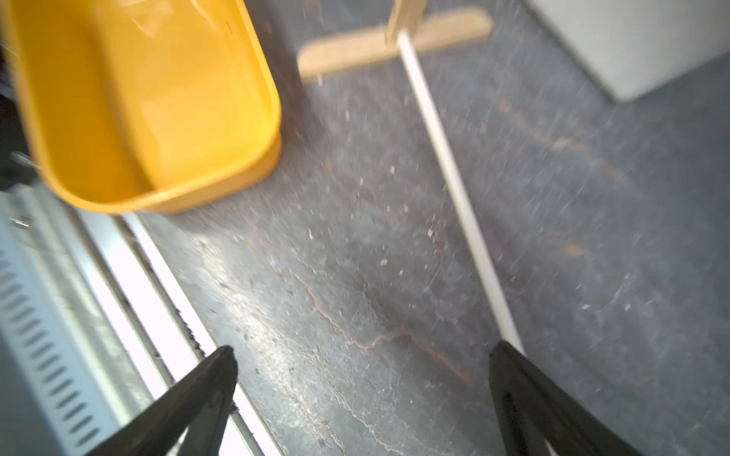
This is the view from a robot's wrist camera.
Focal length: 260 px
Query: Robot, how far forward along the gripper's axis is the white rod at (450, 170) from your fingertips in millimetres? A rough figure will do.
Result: 185
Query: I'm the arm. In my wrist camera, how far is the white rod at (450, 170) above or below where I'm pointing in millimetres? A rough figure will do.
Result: up: 17
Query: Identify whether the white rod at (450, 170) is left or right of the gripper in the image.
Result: right
